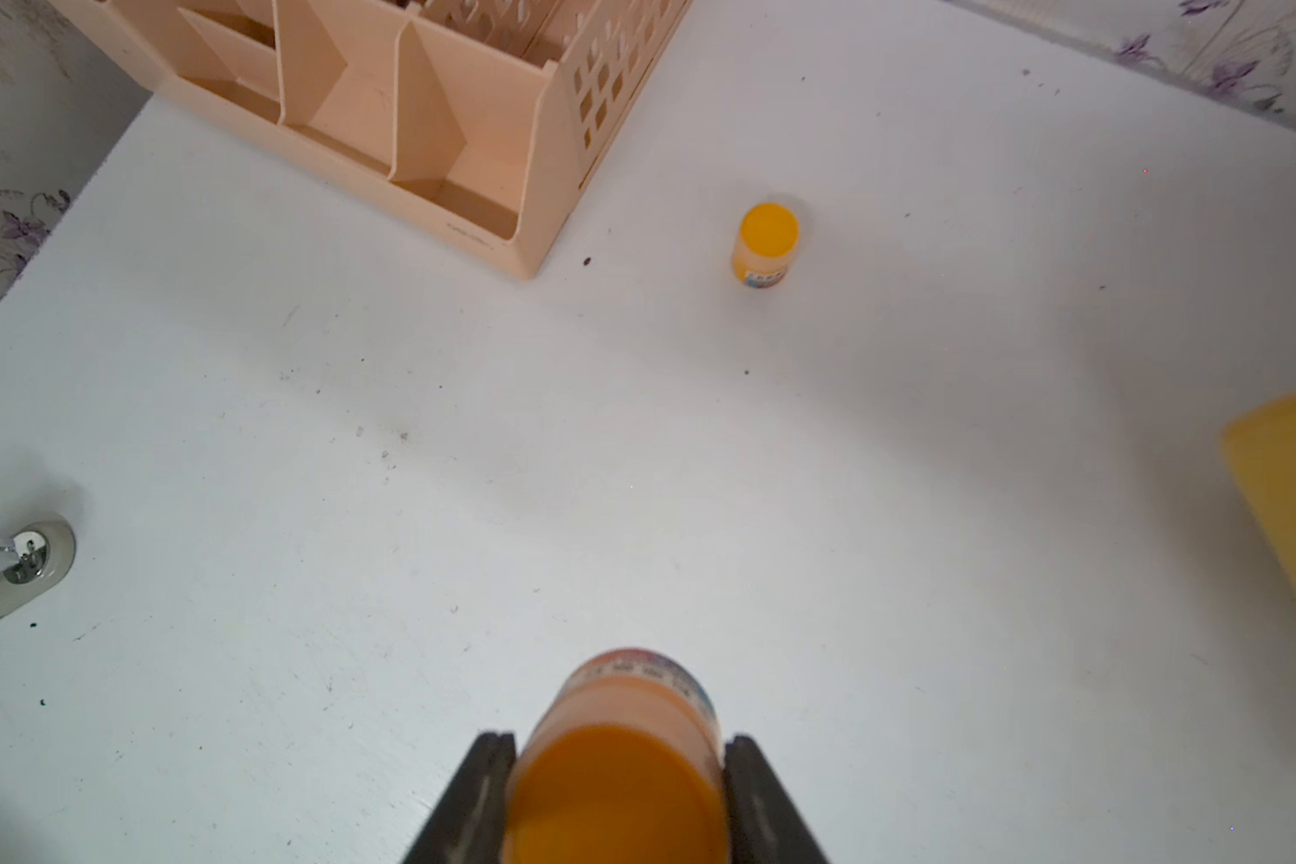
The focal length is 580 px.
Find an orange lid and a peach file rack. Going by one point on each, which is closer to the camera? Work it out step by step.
Orange lid: at (618, 835), depth ≈ 7.6 cm
Peach file rack: at (433, 55), depth ≈ 30.1 cm
Comparison: 7.6 < 30.1
Answer: orange lid
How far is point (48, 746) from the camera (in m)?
0.32
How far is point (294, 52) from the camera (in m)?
0.32
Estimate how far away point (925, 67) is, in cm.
36.5
